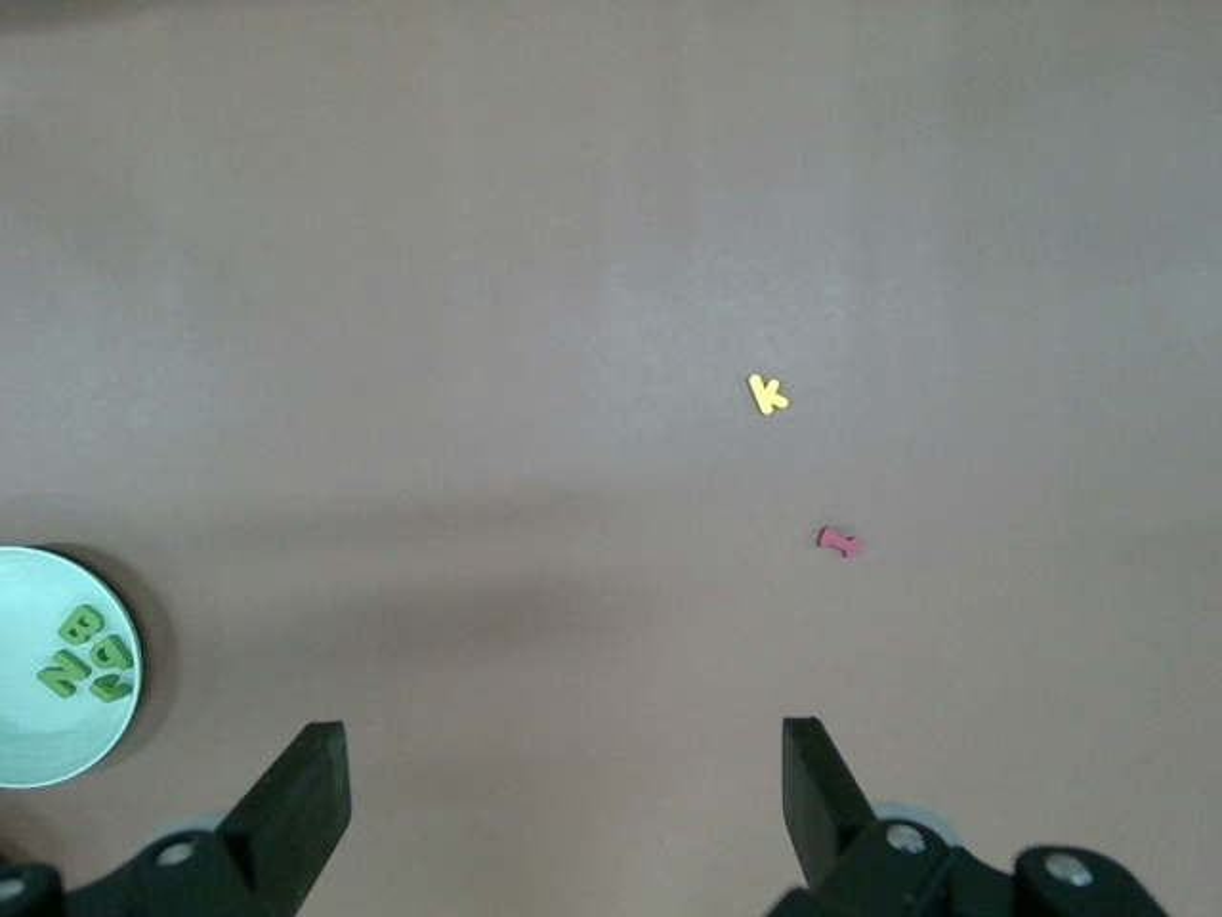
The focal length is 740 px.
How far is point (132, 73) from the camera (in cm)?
58.4
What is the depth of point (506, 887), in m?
0.635
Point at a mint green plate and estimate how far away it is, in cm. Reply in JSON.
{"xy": [69, 644], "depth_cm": 60.7}
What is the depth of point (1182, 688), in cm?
62.3
